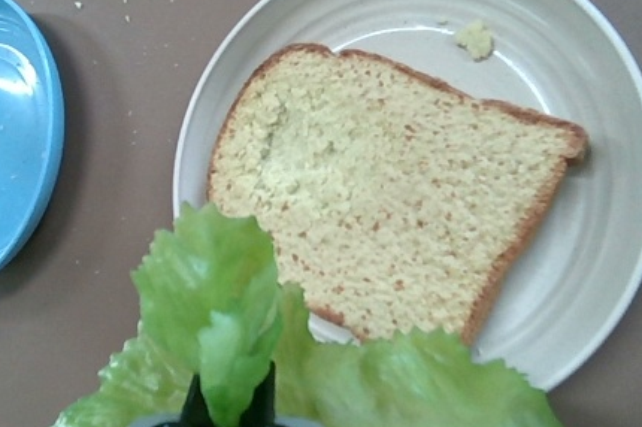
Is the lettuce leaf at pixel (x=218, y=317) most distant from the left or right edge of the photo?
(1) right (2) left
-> 1
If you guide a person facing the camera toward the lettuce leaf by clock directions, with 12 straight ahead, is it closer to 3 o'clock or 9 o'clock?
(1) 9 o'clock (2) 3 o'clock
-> 2
